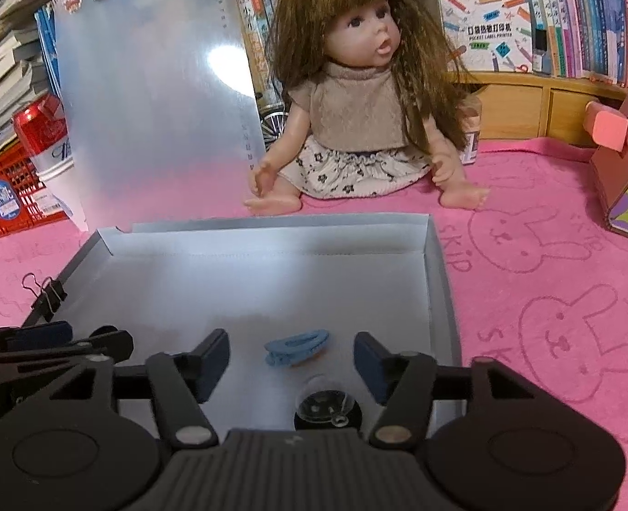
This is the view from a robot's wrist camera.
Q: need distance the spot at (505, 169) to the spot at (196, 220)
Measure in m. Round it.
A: Approximately 0.31 m.
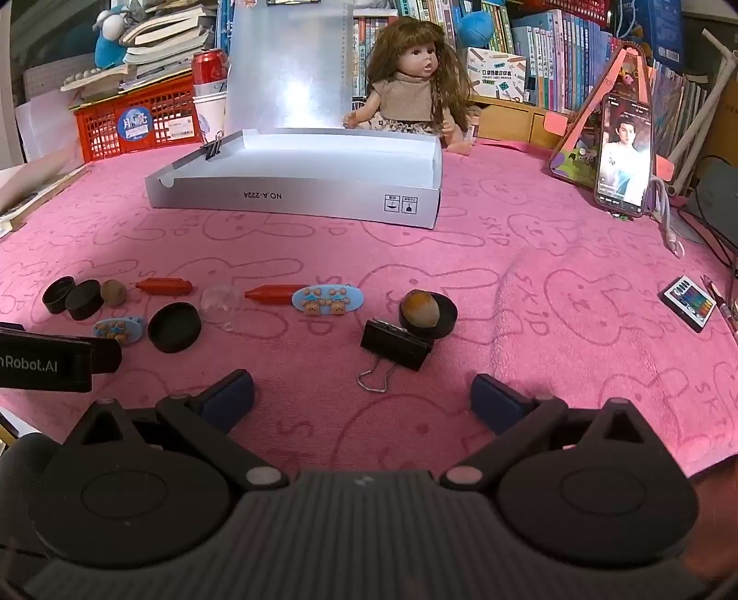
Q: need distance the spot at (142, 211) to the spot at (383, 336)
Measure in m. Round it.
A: Approximately 0.31 m.
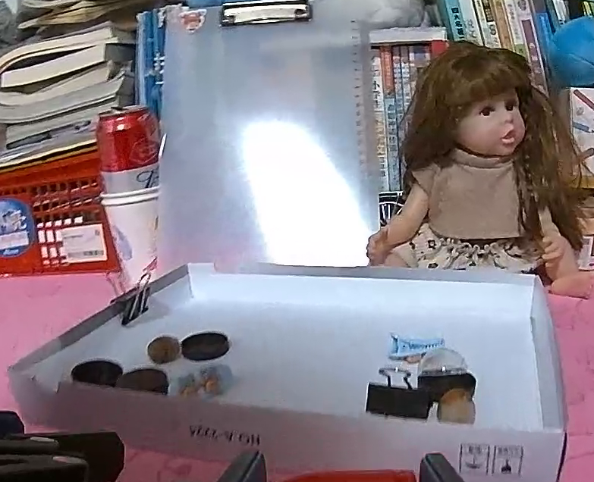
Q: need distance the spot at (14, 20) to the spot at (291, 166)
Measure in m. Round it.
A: Approximately 0.48 m.
